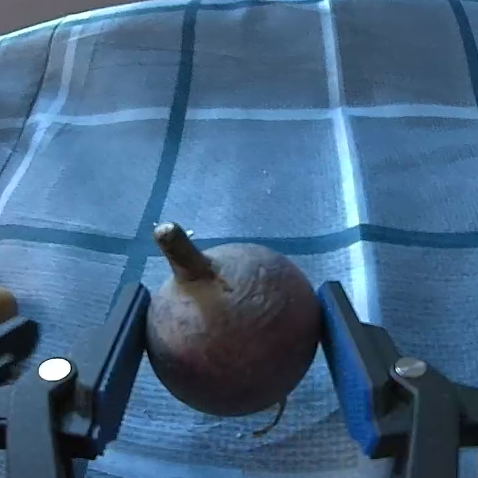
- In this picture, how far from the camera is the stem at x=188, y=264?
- Estimated at 9.6cm.
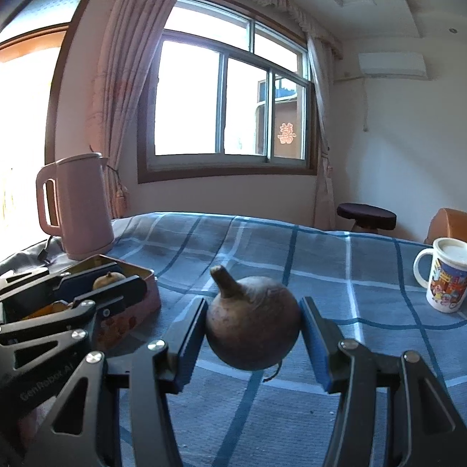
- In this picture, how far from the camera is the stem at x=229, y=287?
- Estimated at 9.6cm.
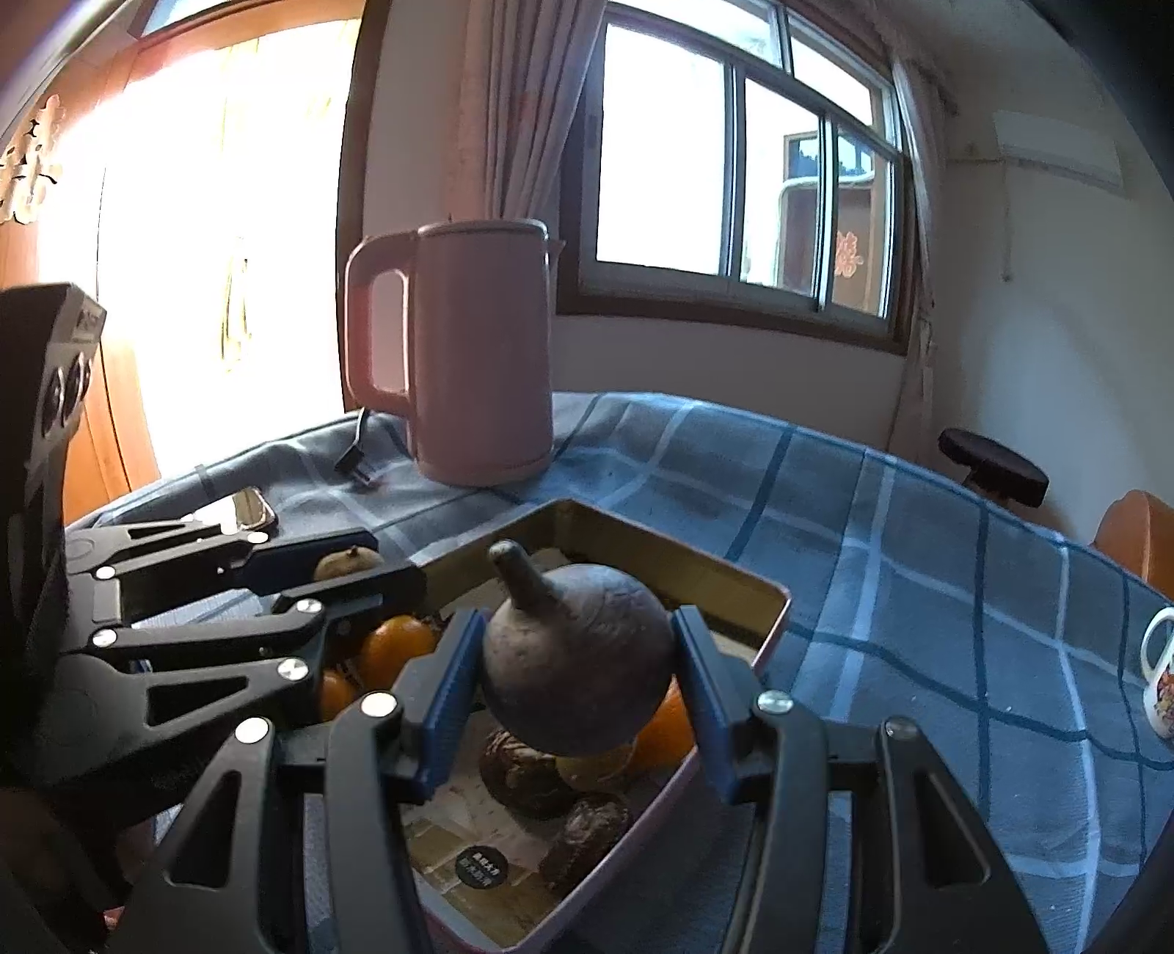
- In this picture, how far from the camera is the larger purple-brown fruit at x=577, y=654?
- Estimated at 8.9cm.
